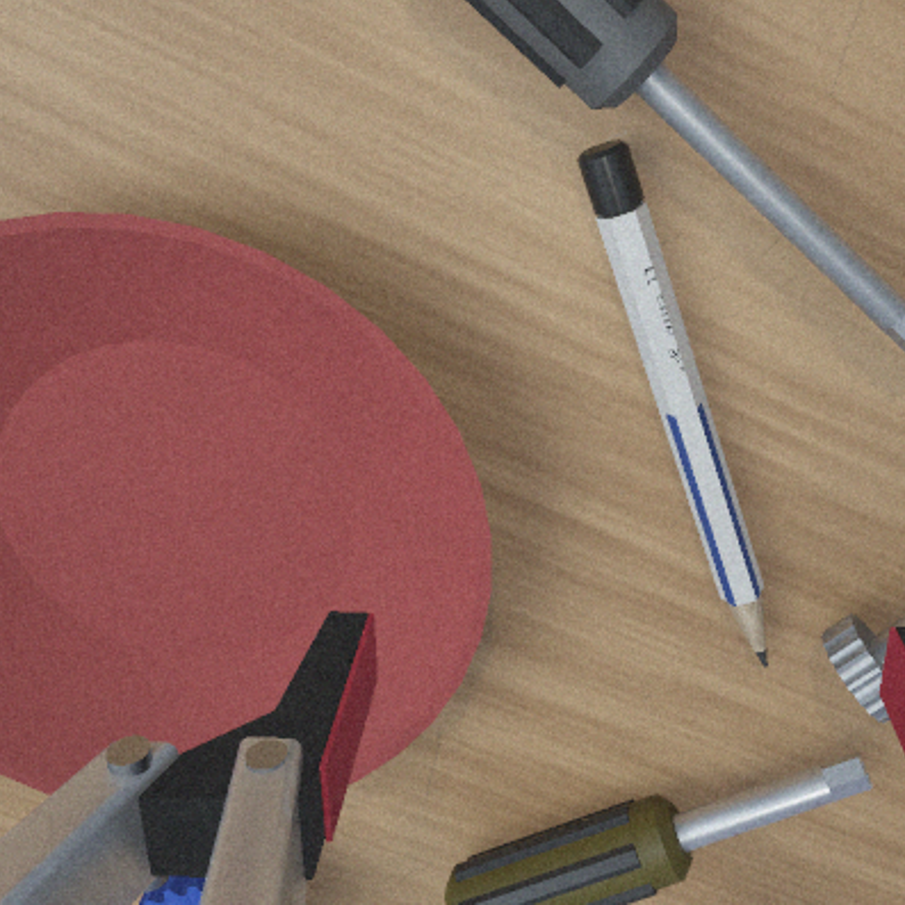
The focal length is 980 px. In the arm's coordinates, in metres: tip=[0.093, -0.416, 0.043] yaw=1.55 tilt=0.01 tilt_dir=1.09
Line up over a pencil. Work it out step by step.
Pencil: pixel (675, 379)
Where the gripper would land: (605, 397)
Offset right in the picture ≈ 0.014 m
Offset up in the picture ≈ 0.009 m
Picture right, in the arm's axes = (cos(yaw), sin(yaw)) = (cos(1.55), sin(1.55)) = (0.021, 1.000)
Picture up, in the arm's axes = (-sin(yaw), cos(yaw)) = (-1.000, 0.021)
Move = offset right * picture right + offset up * picture up = 0.014 * (0.021, 1.000) + 0.009 * (-1.000, 0.021) = (-0.009, 0.014) m
New position = tip + move = (0.093, -0.416) + (-0.009, 0.014) = (0.084, -0.402) m
Distance to move = sqrt((-0.009)^2 + 0.014^2) = 0.017 m
Lined up to begin with (within 0.02 m)? 0.017 < 0.02, so yes
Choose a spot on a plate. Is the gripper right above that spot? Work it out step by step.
Plate: pixel (135, 493)
Where the gripper would land: (605, 397)
Offset right in the picture ≈ -0.108 m
Offset up in the picture ≈ -0.024 m
Picture right, in the arm's axes = (cos(yaw), sin(yaw)) = (cos(1.55), sin(1.55)) = (0.021, 1.000)
Picture up, in the arm's axes = (-sin(yaw), cos(yaw)) = (-1.000, 0.021)
Move = offset right * picture right + offset up * picture up = -0.108 * (0.021, 1.000) + (-0.024) * (-1.000, 0.021) = (0.022, -0.109) m
New position = tip + move = (0.093, -0.416) + (0.022, -0.109) = (0.115, -0.525) m
Distance to move = sqrt(0.022^2 + (-0.109)^2) = 0.111 m
Lined up (within 0.02 m)? 0.111 >= 0.02, so no
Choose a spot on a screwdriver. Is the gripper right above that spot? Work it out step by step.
Screwdriver: pixel (598, 26)
Where the gripper would land: (605, 397)
Offset right in the picture ≈ -0.006 m
Offset up in the picture ≈ 0.081 m
Picture right, in the arm's axes = (cos(yaw), sin(yaw)) = (cos(1.55), sin(1.55)) = (0.021, 1.000)
Picture up, in the arm's axes = (-sin(yaw), cos(yaw)) = (-1.000, 0.021)
Move = offset right * picture right + offset up * picture up = -0.006 * (0.021, 1.000) + 0.081 * (-1.000, 0.021) = (-0.081, -0.004) m
New position = tip + move = (0.093, -0.416) + (-0.081, -0.004) = (0.012, -0.420) m
Distance to move = sqrt((-0.081)^2 + (-0.004)^2) = 0.081 m
Lined up (within 0.02 m)? 0.081 >= 0.02, so no
